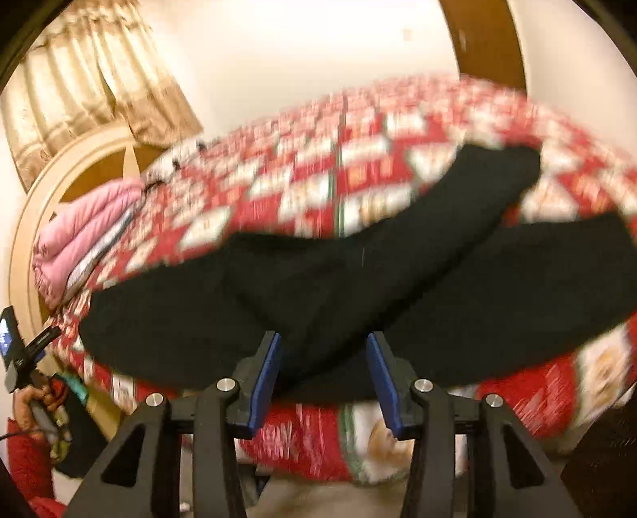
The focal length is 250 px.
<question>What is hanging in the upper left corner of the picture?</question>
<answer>It is a beige and gold patterned curtain.</answer>
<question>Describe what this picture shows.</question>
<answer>A gripper with blue-edged fingers is in front of a bed with a red patchwork cover, where a pair of black trousers is spread out, with folded pink bedding near the headboard and another gripper-like device held by a hand at the left.</answer>
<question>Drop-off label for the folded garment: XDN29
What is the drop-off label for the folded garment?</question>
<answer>The drop-off label is XDN29.</answer>
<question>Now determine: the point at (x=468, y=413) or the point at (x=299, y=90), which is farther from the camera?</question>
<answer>I think the point at (x=299, y=90).</answer>
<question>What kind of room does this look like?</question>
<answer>It looks like a bedroom.</answer>
